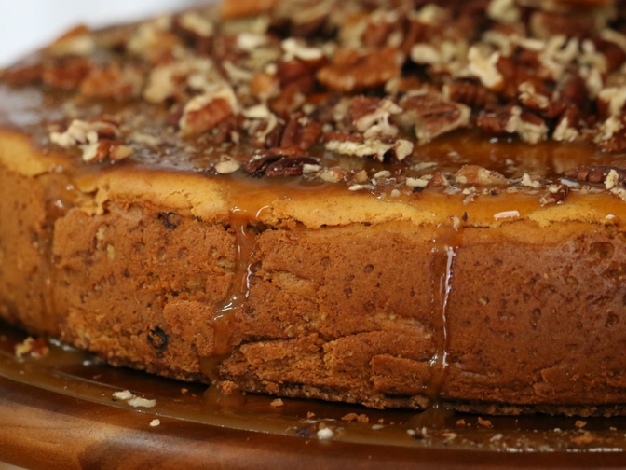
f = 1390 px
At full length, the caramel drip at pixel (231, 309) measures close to 0.043 m.
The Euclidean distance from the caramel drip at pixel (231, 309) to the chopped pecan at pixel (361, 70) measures 0.085 m.
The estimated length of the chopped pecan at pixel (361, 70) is 0.022 m.
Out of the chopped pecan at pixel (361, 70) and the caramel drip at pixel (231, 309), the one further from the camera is the chopped pecan.
